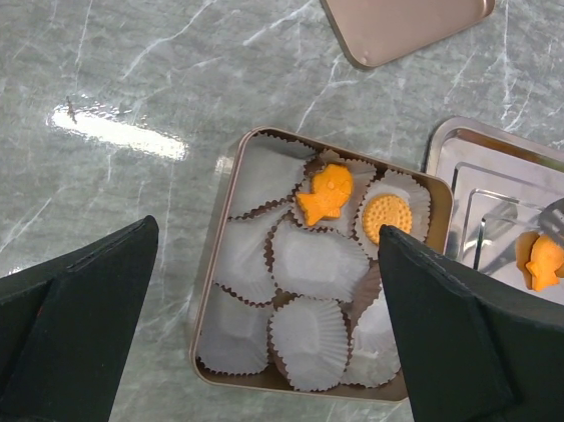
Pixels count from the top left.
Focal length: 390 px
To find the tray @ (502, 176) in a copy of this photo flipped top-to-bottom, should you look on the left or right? Right
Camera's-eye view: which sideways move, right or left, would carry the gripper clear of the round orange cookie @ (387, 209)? Left
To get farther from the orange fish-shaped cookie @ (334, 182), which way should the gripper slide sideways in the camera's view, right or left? Left
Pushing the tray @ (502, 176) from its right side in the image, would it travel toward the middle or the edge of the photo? The middle
